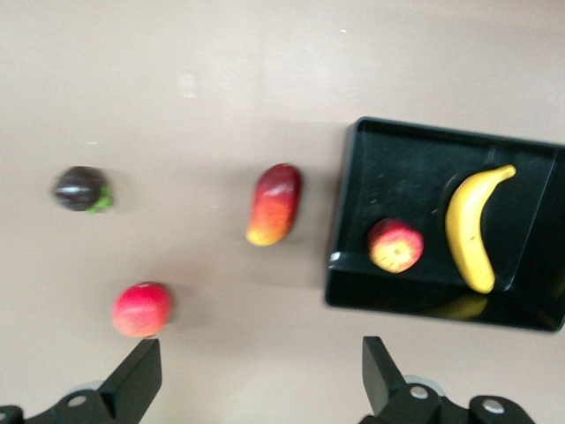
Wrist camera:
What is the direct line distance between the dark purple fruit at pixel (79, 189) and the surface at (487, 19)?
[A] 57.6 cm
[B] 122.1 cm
[A]
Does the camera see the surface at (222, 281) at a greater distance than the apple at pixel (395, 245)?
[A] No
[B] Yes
[B]
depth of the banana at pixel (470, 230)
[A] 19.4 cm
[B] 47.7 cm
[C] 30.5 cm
[B]
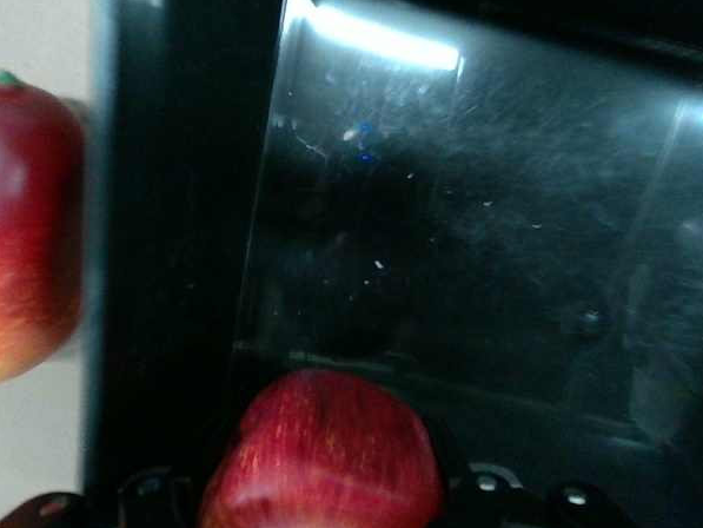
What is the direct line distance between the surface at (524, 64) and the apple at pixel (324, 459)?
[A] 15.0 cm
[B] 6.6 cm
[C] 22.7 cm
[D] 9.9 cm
[A]
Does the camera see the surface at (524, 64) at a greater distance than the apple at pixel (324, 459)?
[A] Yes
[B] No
[A]
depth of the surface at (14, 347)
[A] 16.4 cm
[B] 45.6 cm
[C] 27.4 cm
[A]
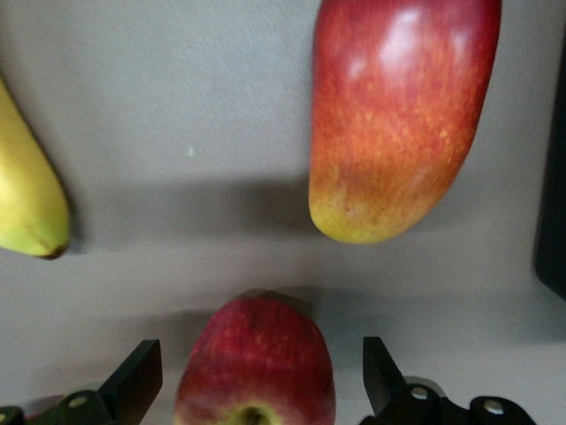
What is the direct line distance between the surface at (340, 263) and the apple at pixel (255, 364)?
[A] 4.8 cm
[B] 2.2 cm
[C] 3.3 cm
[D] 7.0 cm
[D]
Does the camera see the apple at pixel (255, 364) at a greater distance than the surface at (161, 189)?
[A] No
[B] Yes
[A]
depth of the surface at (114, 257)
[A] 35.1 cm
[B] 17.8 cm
[B]
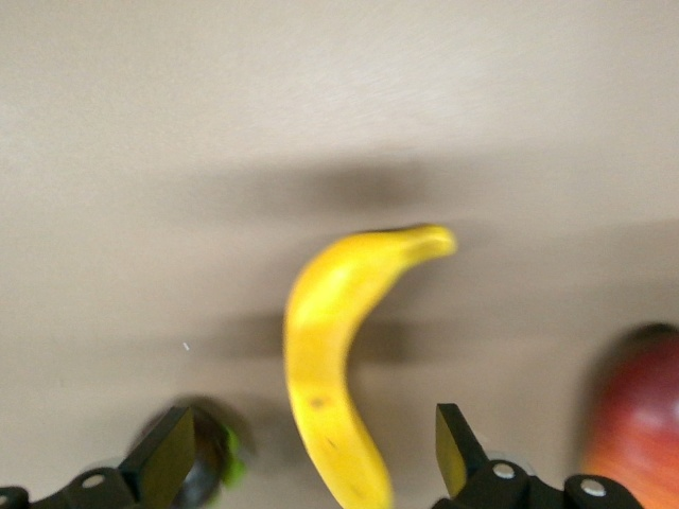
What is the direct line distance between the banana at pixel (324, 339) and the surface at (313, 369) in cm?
1.8 cm.
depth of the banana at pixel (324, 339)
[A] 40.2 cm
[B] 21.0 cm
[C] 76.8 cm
[B]
